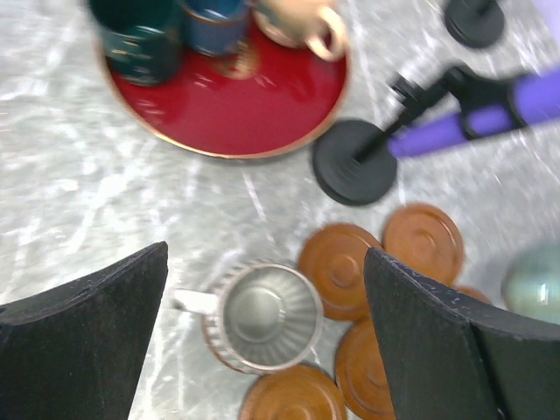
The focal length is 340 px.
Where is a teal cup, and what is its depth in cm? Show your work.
Position in the image: (144, 59)
Edges: (101, 43), (180, 43)
Size in the image = 180 - 101 = 79 px
Actual size ~ 7.5 cm
Distance = focal length * actual size / size in the image = 340 * 7.5 / 79 = 32.3 cm
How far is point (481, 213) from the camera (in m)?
0.456
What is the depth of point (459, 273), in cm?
41.5
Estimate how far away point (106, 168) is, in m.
0.363
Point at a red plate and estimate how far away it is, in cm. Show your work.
Position in the image: (261, 102)
Edges: (139, 120), (348, 70)
Size in the image = sqrt((348 - 139)**2 + (120 - 70)**2) = 215 px
Actual size ~ 26.3 cm
Distance = focal length * actual size / size in the image = 340 * 26.3 / 215 = 41.6 cm
